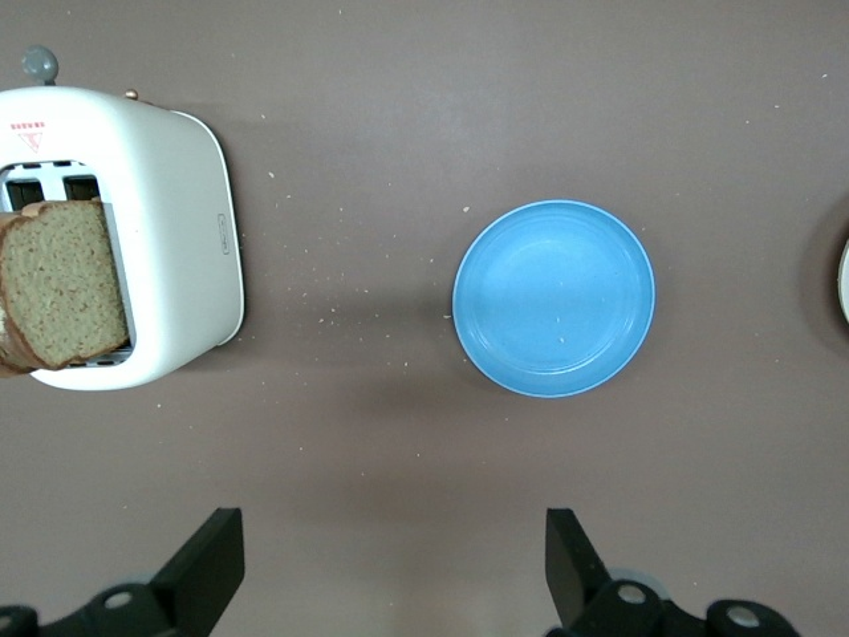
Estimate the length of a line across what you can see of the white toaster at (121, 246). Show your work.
Real size: about 21.1 cm
Edges: (100, 93), (141, 383)
Size in the image = sqrt((141 - 100)^2 + (383 - 93)^2) = 293 px
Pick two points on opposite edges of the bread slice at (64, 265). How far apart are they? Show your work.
Real size: about 11.0 cm
Edges: (64, 202), (64, 366)
Size in the image = 366 - 202 = 164 px
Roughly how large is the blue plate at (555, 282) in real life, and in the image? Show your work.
Real size: about 19.8 cm
Edges: (481, 370), (625, 227)
Size in the image = sqrt((625 - 481)^2 + (370 - 227)^2) = 203 px
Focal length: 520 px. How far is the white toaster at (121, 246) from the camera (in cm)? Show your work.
Distance from the camera = focal length * real size / size in the image = 520 * 21.1 / 293 = 37.4 cm
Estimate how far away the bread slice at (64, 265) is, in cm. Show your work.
Distance from the camera = focal length * real size / size in the image = 520 * 11.0 / 164 = 34.9 cm
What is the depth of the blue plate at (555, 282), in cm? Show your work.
Distance from the camera = focal length * real size / size in the image = 520 * 19.8 / 203 = 50.7 cm
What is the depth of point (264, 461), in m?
0.585
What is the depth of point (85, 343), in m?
0.357
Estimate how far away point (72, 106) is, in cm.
34.6
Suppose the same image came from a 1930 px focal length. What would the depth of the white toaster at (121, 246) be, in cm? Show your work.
Distance from the camera = focal length * real size / size in the image = 1930 * 21.1 / 293 = 139.0 cm
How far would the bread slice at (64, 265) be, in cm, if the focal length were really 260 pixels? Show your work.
Distance from the camera = focal length * real size / size in the image = 260 * 11.0 / 164 = 17.4 cm
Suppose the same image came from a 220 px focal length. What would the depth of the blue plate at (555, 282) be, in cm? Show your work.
Distance from the camera = focal length * real size / size in the image = 220 * 19.8 / 203 = 21.5 cm
